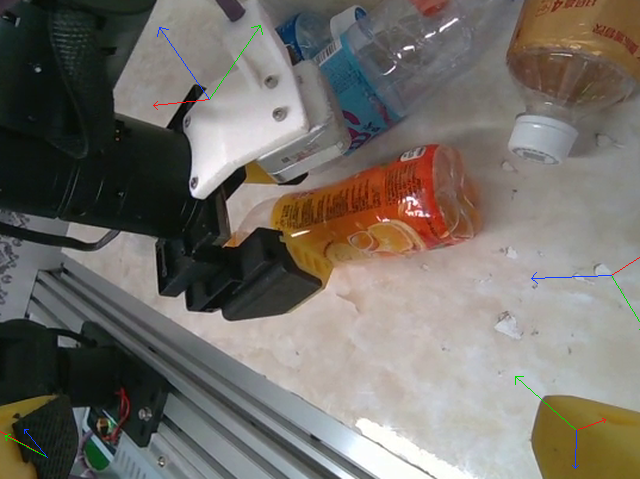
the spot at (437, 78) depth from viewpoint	0.323 m
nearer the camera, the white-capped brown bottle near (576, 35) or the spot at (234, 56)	the spot at (234, 56)
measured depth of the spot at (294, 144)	0.208 m
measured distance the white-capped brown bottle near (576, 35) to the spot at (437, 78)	0.110 m
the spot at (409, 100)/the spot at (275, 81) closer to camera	the spot at (275, 81)
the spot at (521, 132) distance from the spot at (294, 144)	0.122 m
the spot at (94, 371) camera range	0.475 m
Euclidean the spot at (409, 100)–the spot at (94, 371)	0.405 m
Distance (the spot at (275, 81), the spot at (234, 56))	0.020 m
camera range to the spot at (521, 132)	0.246 m
